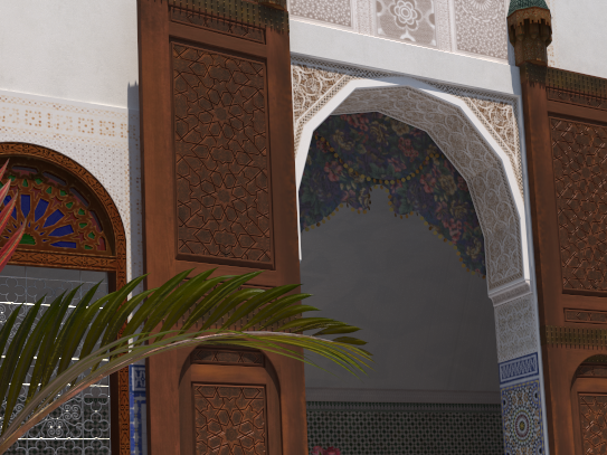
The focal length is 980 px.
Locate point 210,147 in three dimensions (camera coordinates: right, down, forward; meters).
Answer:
(-0.32, -0.27, 3.49)

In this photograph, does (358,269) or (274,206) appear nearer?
(274,206)

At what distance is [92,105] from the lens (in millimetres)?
3449

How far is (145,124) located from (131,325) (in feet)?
3.71

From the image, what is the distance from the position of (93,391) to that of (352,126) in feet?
7.51

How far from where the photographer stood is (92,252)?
10.9 feet

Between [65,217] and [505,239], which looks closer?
[65,217]

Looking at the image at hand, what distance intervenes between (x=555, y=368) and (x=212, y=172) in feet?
5.16

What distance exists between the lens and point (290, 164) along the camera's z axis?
3.63m

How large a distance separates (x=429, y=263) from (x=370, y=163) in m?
2.59

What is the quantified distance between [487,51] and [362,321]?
247 cm

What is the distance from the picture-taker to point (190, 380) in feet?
10.5

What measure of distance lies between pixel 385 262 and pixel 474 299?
2.38ft

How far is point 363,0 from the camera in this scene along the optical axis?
406 centimetres

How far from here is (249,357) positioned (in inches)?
132

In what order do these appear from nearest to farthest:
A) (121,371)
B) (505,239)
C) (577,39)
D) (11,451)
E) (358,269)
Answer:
1. (121,371)
2. (505,239)
3. (577,39)
4. (11,451)
5. (358,269)

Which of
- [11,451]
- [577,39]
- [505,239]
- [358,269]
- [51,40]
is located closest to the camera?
[51,40]

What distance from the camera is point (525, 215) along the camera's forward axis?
13.5 ft

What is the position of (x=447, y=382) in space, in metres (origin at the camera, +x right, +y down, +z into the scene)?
(0.96, 1.03, 6.45)

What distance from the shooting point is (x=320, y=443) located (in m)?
5.94

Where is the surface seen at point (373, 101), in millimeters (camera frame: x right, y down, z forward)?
(290, -503, 4127)

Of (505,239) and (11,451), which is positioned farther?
(11,451)

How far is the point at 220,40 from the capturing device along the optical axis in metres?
3.63
